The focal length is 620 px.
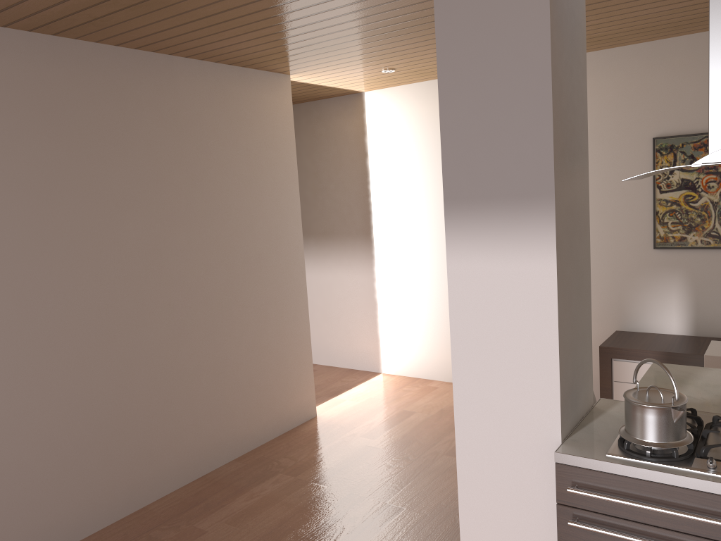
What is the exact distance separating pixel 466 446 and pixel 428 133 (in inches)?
145

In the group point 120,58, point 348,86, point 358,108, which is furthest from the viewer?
point 358,108

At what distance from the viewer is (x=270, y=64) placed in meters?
4.32

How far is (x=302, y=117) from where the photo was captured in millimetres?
6272

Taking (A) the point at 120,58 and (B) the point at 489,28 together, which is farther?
(A) the point at 120,58

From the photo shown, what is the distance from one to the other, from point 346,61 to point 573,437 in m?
3.15

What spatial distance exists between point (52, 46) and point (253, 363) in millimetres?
2370

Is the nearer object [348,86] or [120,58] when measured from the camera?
[120,58]

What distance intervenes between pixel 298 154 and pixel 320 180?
38cm

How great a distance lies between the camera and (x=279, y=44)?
12.3 ft

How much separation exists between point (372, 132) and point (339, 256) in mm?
1267

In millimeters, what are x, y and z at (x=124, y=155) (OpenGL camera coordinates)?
(-1362, 664, -3600)

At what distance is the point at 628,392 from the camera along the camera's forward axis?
2.07 meters

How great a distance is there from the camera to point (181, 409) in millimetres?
3969

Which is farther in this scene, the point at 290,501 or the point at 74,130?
the point at 290,501

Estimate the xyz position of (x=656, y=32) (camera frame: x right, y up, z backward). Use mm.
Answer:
(1963, 1575, -4139)

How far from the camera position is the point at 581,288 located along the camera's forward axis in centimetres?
228

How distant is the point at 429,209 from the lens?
18.4 ft

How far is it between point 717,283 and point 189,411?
12.2 feet

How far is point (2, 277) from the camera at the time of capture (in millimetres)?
3063

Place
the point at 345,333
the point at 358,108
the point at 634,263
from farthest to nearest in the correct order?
the point at 345,333
the point at 358,108
the point at 634,263

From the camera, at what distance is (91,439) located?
3.47 metres

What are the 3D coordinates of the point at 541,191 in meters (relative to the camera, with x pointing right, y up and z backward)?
(0.59, 0.26, -2.03)
